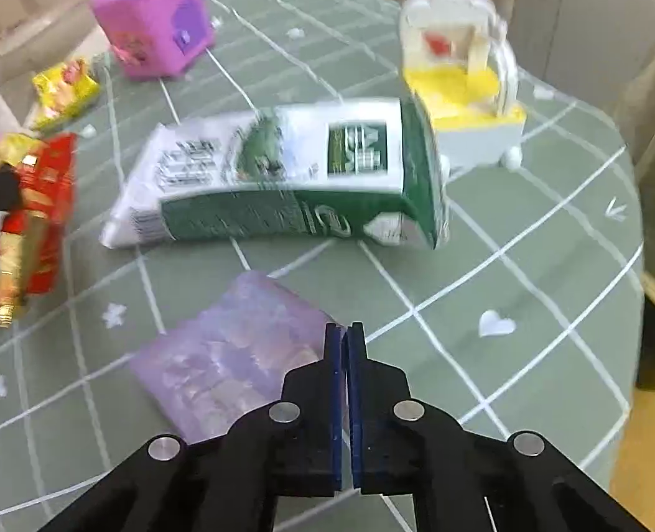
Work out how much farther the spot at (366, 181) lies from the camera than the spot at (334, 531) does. Roughly 3.5 centimetres.
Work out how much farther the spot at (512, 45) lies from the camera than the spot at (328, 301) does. Roughly 64.5 centimetres.
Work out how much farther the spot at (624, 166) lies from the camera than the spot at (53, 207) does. Roughly 5.1 centimetres.
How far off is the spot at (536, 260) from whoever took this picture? Close to 16.3 centimetres.
